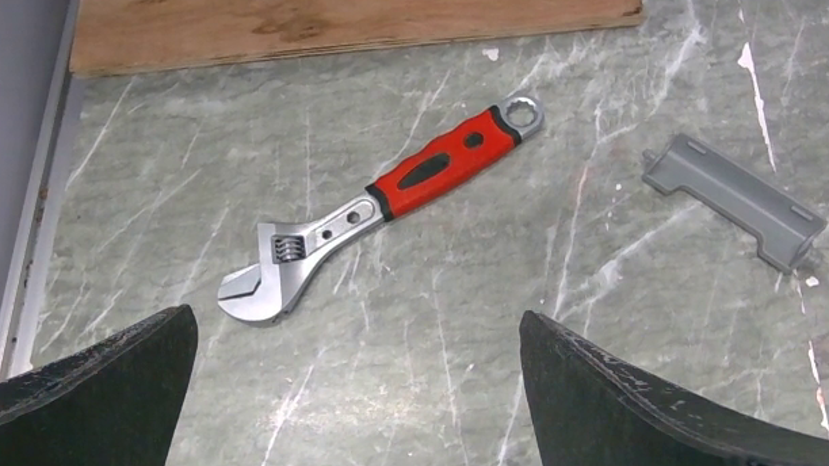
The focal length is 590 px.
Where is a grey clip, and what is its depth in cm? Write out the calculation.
Position in the image: (694, 170)
Opposite edges: (662, 153), (808, 248)
Size in pixels = √((808 - 662)² + (248 - 153)²) = 174 px
True size ≈ 10.4 cm
Depth = focal length · true size / size in pixels = 590 · 10.4 / 174 = 35.3 cm
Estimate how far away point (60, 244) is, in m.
0.43
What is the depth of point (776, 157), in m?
0.38
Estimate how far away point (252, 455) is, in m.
0.36
